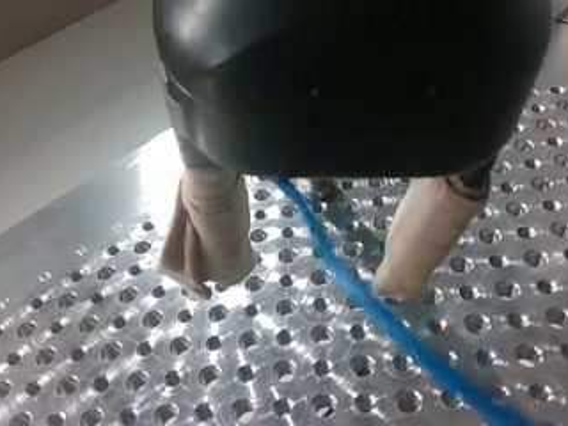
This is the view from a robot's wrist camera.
How far is pixel (123, 208) beyond pixel (501, 268) as seen from the camera, in m? Round it. Number only.
Answer: 0.07
What's the front-to-back distance from pixel (480, 402) to pixel (212, 357), relative to the camera, in m? Round it. Number only.
Answer: 0.03
which is nearer, pixel (116, 165) or pixel (183, 373)
Answer: pixel (183, 373)
I need to know if pixel (63, 380) is closer than 0.5 m to the camera.
Answer: Yep
How far from pixel (480, 402) is pixel (501, 268), in m? Round it. Number only.
Answer: 0.06
